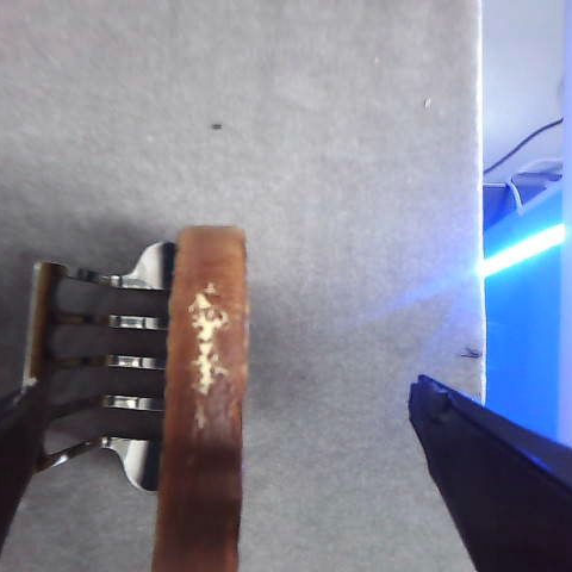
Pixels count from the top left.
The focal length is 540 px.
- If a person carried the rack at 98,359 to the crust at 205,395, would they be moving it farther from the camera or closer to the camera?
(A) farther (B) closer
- (B)
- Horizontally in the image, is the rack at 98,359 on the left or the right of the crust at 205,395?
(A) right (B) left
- (B)
